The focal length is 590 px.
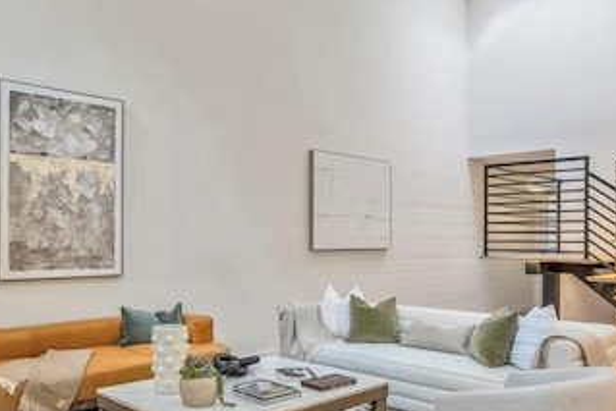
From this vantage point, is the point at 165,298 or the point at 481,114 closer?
the point at 165,298

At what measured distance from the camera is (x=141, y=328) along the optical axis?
14.6 feet

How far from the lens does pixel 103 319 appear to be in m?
4.48

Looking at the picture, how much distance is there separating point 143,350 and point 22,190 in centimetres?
145

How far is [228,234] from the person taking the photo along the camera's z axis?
18.5 feet

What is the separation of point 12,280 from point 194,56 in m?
2.52

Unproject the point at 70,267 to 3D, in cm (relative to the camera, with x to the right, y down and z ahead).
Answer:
(-182, 48, 446)

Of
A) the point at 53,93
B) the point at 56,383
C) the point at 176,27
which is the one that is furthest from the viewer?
the point at 176,27

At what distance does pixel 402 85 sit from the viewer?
783 cm

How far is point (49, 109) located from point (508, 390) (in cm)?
369

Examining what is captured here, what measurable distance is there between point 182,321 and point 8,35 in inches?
96.2

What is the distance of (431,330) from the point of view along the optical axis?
14.7ft

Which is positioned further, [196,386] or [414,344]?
[414,344]

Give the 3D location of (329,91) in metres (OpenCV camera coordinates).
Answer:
(0.23, -1.25, 6.77)

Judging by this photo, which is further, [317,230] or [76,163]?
[317,230]

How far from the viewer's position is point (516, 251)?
9.13 metres

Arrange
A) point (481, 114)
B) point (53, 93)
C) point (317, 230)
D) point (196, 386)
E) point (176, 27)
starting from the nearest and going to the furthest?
1. point (196, 386)
2. point (53, 93)
3. point (176, 27)
4. point (317, 230)
5. point (481, 114)

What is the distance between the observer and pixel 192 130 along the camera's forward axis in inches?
213

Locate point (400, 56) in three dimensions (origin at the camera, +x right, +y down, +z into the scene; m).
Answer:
(1.17, -1.87, 7.81)

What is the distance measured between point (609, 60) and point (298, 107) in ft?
13.6

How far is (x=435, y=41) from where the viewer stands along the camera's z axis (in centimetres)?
841

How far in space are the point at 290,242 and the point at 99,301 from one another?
2.20m

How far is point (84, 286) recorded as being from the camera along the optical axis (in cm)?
457
